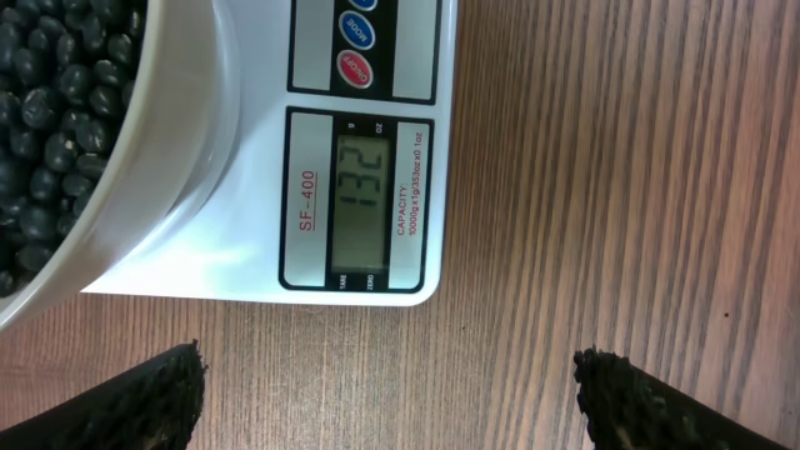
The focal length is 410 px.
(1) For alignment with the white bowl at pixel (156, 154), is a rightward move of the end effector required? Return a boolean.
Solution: False
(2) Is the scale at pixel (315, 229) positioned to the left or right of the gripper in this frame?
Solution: That's left.
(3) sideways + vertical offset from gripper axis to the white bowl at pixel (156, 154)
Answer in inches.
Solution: Shift 1.9 inches left and 2.0 inches up.
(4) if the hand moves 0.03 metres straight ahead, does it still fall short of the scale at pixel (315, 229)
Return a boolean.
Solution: True
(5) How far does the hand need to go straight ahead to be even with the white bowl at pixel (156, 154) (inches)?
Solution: About 0.3 inches, forward only.
